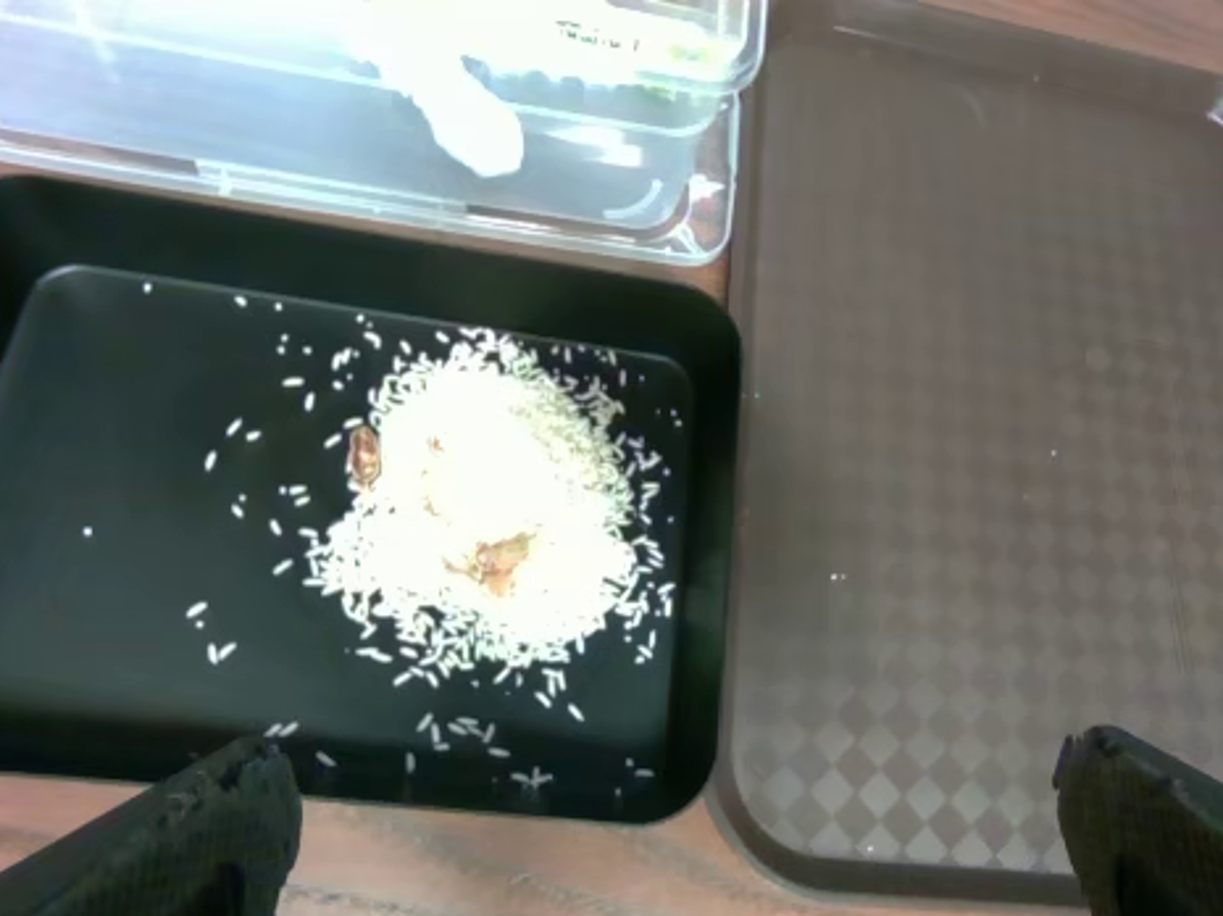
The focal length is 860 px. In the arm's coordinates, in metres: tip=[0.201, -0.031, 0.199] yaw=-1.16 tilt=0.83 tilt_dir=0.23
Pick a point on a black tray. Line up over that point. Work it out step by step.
Black tray: pixel (38, 527)
Where the gripper would land: (544, 789)
Error right in the image: about -0.174 m
Error up in the image: about 0.080 m
Image right, in the arm's axes = (cos(yaw), sin(yaw)) = (cos(-1.16), sin(-1.16)) = (0.399, -0.917)
Image up, in the arm's axes = (-sin(yaw), cos(yaw)) = (0.917, 0.399)
Move = error right * image right + error up * image up = -0.174 * (0.399, -0.917) + 0.080 * (0.917, 0.399) = (0.004, 0.191) m
New position = tip + move = (0.201, -0.031) + (0.004, 0.191) = (0.205, 0.160) m
Length of the move = sqrt(0.004^2 + 0.191^2) = 0.191 m
Already lined up (within 0.02 m)? 0.191 >= 0.02, so no
